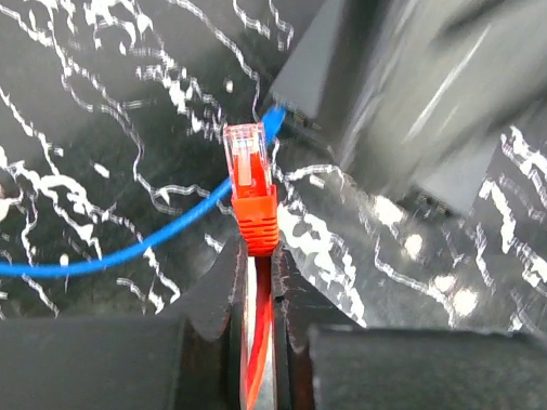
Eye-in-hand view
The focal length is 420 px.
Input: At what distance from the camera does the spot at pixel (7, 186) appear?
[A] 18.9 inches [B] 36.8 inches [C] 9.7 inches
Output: C
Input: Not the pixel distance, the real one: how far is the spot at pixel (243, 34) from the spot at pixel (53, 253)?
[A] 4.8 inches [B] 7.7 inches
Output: B
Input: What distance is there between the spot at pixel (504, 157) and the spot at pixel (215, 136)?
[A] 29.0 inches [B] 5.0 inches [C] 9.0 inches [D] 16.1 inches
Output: C
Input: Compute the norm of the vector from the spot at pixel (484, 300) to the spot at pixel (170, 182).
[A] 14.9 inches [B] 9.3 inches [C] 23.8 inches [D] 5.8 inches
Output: B
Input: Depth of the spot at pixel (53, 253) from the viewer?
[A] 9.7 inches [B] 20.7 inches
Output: A
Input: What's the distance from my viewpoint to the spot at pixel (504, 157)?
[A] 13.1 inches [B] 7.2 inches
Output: A
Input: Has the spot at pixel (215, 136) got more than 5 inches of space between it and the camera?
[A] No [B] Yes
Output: B
